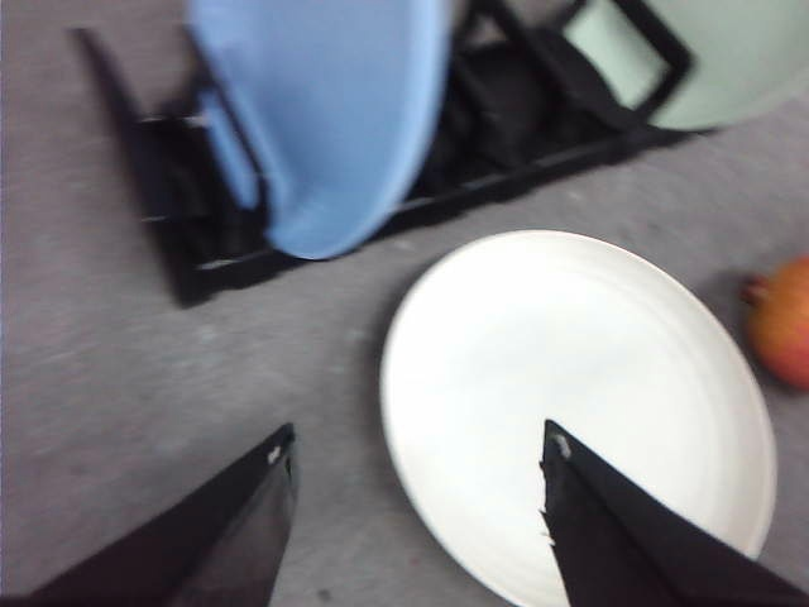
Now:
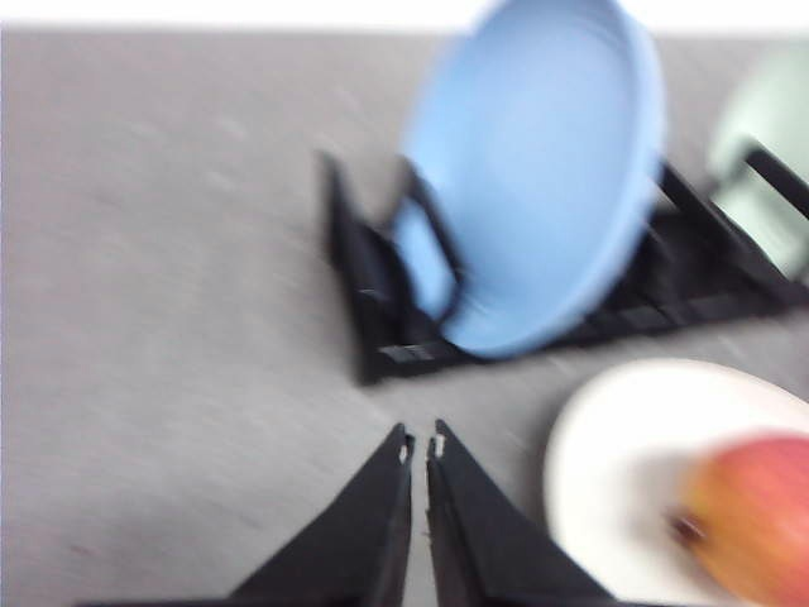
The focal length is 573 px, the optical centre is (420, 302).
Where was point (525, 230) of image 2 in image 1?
[340, 111]
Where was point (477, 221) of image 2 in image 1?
[292, 96]
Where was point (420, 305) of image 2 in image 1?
[240, 205]
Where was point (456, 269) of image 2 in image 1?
[263, 175]
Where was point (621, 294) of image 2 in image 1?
[461, 164]
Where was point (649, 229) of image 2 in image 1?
[481, 92]
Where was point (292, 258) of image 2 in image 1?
[86, 156]
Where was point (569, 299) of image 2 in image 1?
[379, 205]
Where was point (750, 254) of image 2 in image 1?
[601, 95]
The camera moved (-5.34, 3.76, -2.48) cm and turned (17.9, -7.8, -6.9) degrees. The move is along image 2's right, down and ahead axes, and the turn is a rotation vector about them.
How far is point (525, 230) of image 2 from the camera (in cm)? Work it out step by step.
Match in image 1: (340, 111)
Lens distortion: small
With the camera's turn undone = (340, 111) rotated by (-17.9, 7.8, 6.9) degrees = (433, 294)
Parallax in x = 433 − 525 = -92 px
Pixels from centre = 433 − 420 = 13 px
Depth = (focal length × move right − pixels from centre × move ahead) ÷ parallax = (573 × (-5.34) − 13 × (-2.48)) ÷ (-92) = (-3059.82 − (-32.24)) ÷ (-92) = -3027.58 ÷ (-92) = 32.9 cm
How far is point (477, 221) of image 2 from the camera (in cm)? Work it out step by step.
Match in image 1: (292, 96)
Lens distortion: small
With the camera's turn undone = (292, 96) rotated by (-17.9, 7.8, 6.9) degrees = (391, 277)
Parallax in x = 391 − 477 = -86 px
Pixels from centre = 391 − 420 = -29 px
Depth = (focal length × move right − pixels from centre × move ahead) ÷ parallax = (573 × (-5.34) − (-29) × (-2.48)) ÷ (-86) = (-3059.82 − 71.92) ÷ (-86) = -3131.74 ÷ (-86) = 36.4 cm
